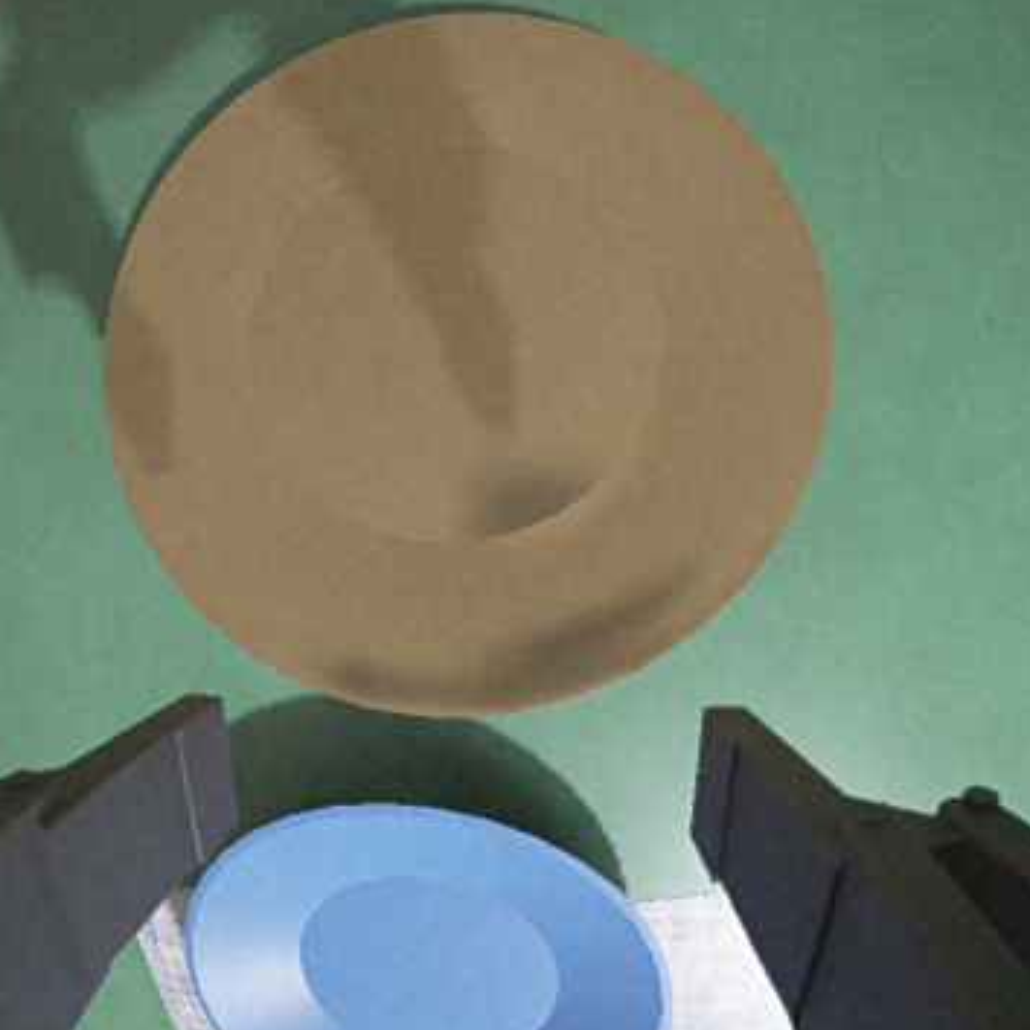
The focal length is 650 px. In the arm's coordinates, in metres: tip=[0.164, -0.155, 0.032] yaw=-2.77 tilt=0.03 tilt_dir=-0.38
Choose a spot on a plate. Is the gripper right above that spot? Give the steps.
Plate: pixel (466, 365)
Spot straight below the gripper: (483, 681)
Gap right in the image ≈ -0.006 m
Gap up in the image ≈ 0.079 m
Image right, in the arm's axes = (cos(yaw), sin(yaw)) = (cos(-2.77), sin(-2.77)) = (-0.932, -0.363)
Image up, in the arm's axes = (-sin(yaw), cos(yaw)) = (0.363, -0.932)
Move = gap right × image right + gap up × image up = -0.006 × (-0.932, -0.363) + 0.079 × (0.363, -0.932) = (0.034, -0.071) m
Goal = tip + move = (0.164, -0.155) + (0.034, -0.071) = (0.198, -0.226) m
Length of the move = √(0.034² + (-0.071)²) = 0.079 m
Lined up (within 0.02 m)? 0.079 ≥ 0.02, so no
